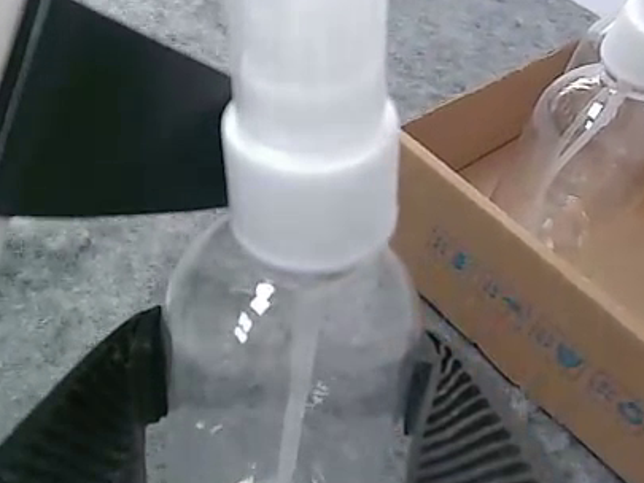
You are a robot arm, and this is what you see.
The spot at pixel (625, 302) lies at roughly 30 cm from the camera.
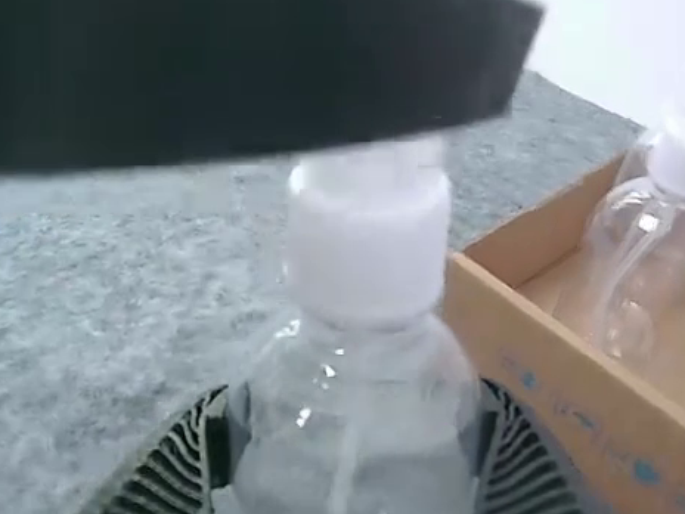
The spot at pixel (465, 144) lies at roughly 41 cm from the camera.
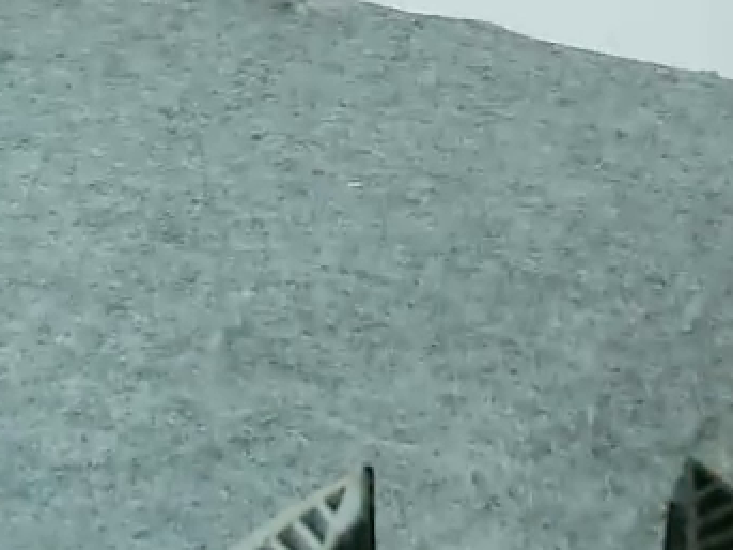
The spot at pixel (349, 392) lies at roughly 28 cm from the camera.
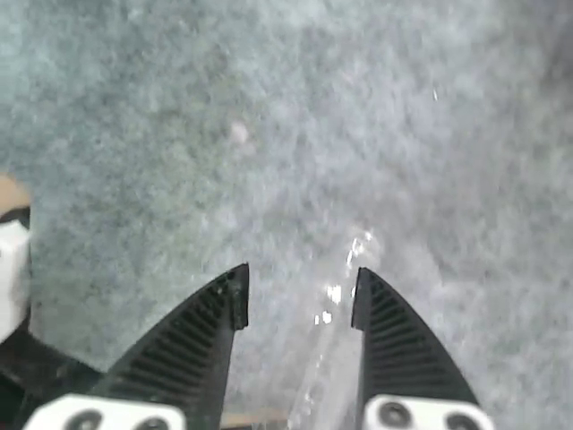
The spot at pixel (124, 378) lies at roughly 8 cm from the camera.
